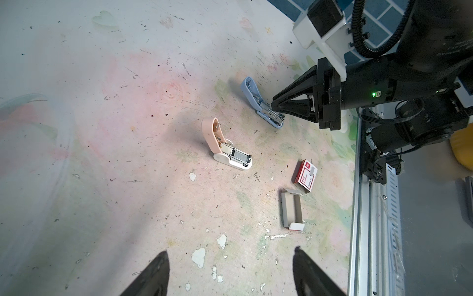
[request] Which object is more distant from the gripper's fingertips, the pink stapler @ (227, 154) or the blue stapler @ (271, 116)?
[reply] The blue stapler
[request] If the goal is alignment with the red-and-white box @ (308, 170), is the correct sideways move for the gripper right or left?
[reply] Right
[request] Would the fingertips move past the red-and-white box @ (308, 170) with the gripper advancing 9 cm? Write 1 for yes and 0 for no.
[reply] 0
